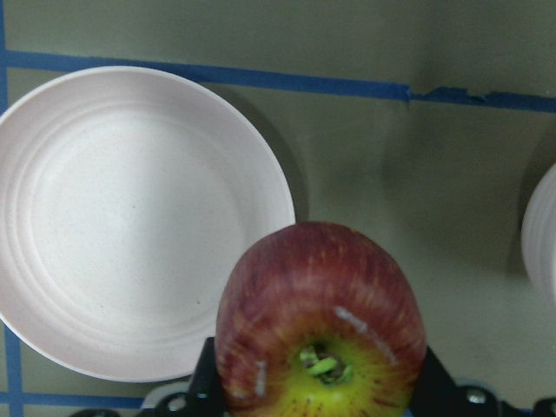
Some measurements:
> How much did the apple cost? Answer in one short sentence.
I can't tell the apple's price from the photo.
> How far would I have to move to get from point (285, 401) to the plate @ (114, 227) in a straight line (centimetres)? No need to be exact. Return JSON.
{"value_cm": 19}
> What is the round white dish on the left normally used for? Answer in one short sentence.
It is normally used for holding or serving food.
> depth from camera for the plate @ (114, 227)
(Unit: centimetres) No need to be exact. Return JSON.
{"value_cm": 27}
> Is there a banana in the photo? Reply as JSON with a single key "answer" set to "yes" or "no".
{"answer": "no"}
